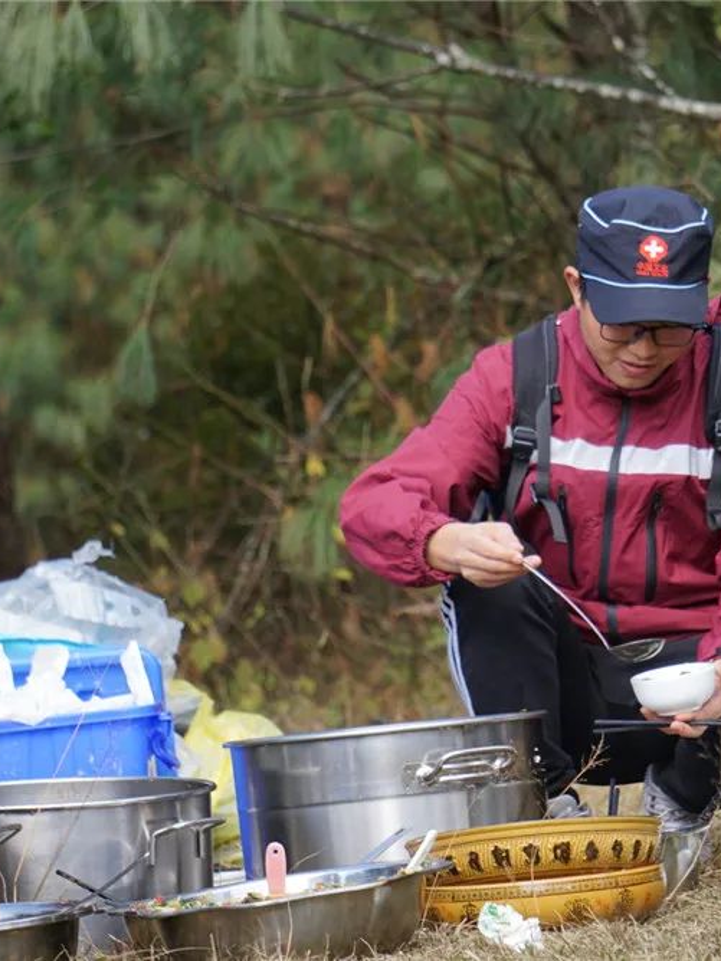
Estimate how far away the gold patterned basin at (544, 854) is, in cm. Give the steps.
Edge pixels: (431, 857), (661, 831)
True span across the view: about 35.0 cm
Span in pixels = sqrt((661 - 431)^2 + (857 - 831)^2) = 231 px
Focal length: about 4080 px
Distance from the camera = focal length * true span / span in pixels = 4080 * 35.0 / 231 = 618.2 cm
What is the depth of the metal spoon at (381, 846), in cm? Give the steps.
Edge pixels: (363, 864), (405, 828)
True span across the view: about 8.6 cm
Span in pixels = sqrt((405 - 363)^2 + (864 - 828)^2) = 55 px
Distance from the camera = focal length * true span / span in pixels = 4080 * 8.6 / 55 = 638.0 cm
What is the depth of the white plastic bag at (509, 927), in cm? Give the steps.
Edge pixels: (477, 916), (543, 939)
True span across the view: about 10.1 cm
Span in pixels = sqrt((543 - 477)^2 + (939 - 916)^2) = 70 px
Distance from the camera = focal length * true span / span in pixels = 4080 * 10.1 / 70 = 588.7 cm
